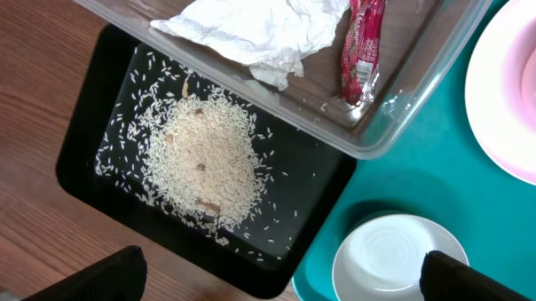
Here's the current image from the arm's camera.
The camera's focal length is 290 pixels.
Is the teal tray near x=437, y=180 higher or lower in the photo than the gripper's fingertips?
higher

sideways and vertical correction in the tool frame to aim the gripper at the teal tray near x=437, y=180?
right 0.152 m / down 0.076 m

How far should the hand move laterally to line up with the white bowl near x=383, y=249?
right 0.103 m

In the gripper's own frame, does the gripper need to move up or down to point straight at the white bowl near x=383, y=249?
down

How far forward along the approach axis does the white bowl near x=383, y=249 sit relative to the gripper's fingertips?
0.160 m

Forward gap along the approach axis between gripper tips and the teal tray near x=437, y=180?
0.180 m

